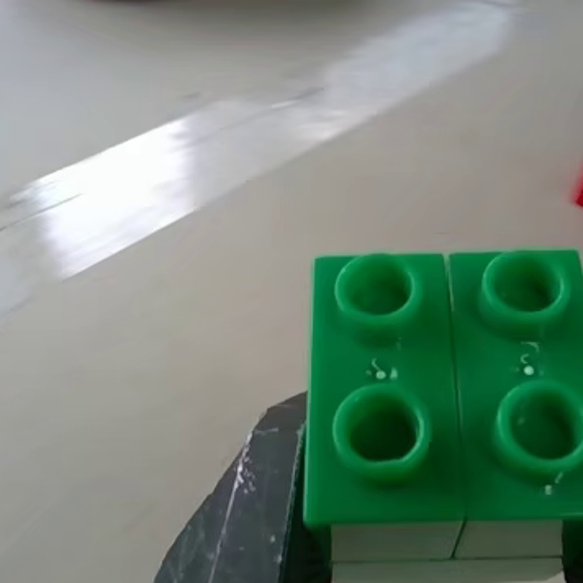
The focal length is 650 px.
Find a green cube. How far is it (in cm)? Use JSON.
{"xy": [364, 470], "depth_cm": 6.5}
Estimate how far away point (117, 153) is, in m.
0.264
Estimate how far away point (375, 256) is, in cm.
7.8
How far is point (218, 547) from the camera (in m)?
0.063
